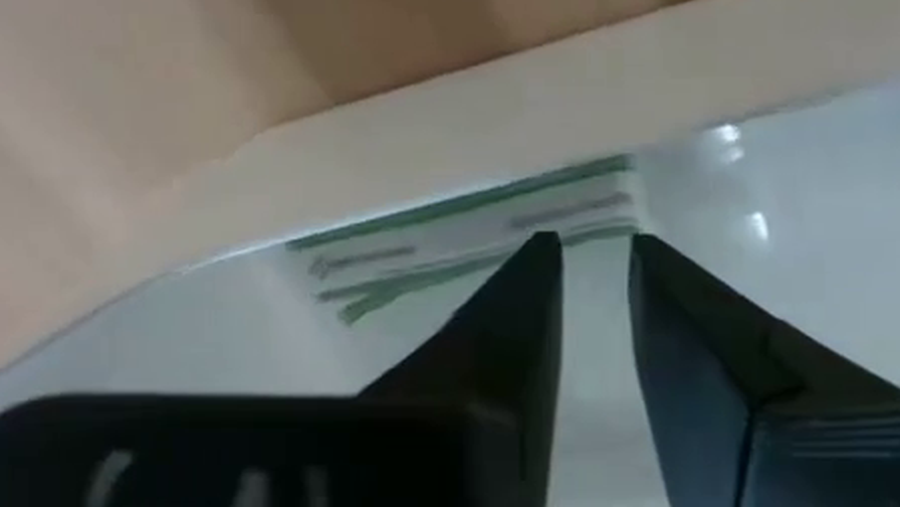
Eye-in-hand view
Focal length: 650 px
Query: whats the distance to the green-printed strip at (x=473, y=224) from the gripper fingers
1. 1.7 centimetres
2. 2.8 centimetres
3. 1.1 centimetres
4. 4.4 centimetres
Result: 4
